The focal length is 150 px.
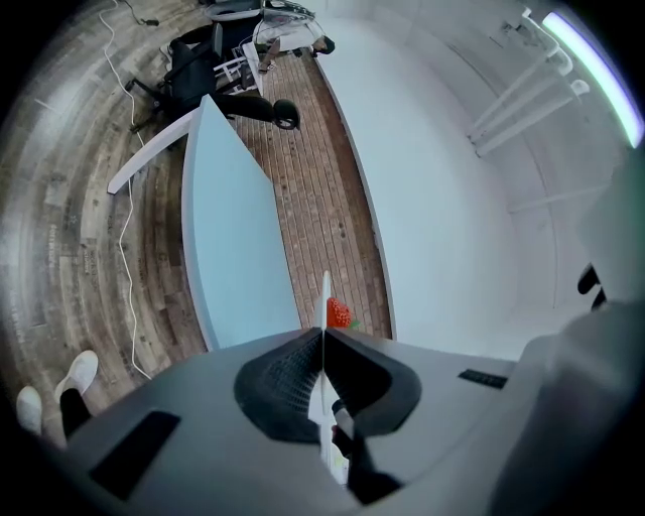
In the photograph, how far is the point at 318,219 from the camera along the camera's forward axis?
1074mm

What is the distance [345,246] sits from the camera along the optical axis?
1076mm

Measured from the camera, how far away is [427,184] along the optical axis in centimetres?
94.8

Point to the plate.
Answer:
(324,301)

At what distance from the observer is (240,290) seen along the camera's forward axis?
42.7cm

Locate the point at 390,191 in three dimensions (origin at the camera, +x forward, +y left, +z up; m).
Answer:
(0.951, -0.471, 0.436)

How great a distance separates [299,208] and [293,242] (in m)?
0.26

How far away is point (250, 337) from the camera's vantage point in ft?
1.35

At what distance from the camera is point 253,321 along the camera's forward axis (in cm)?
45.4

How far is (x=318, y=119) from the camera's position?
1087 millimetres

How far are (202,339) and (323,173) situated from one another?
155.1 cm

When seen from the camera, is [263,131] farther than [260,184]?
Yes

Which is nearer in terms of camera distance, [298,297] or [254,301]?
[254,301]

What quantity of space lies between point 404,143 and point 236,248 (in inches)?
53.68

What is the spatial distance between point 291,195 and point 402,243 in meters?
0.86

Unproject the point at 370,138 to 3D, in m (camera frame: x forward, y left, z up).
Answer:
(0.960, -0.367, 0.888)

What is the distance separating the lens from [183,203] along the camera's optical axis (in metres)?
0.29

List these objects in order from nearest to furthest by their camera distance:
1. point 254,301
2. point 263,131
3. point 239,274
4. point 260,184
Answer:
point 239,274, point 254,301, point 260,184, point 263,131
